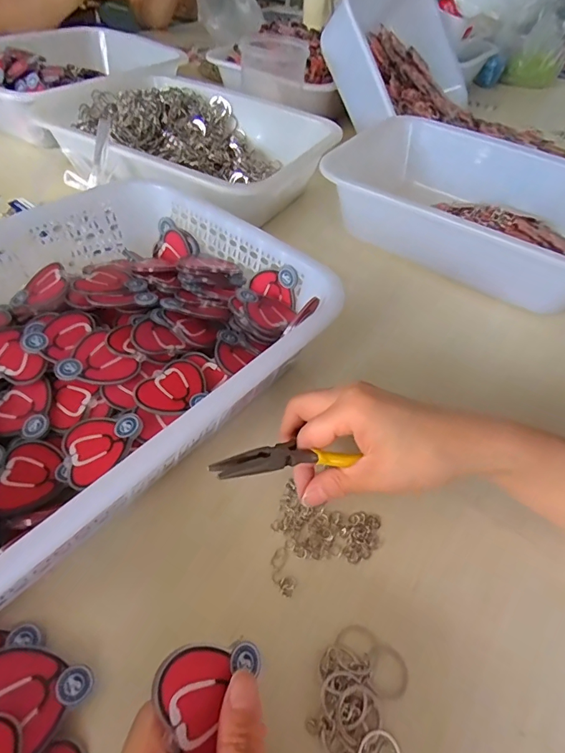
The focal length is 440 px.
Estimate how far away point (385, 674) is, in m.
0.241
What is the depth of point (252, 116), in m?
0.537
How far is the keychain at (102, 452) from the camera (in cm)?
29.3
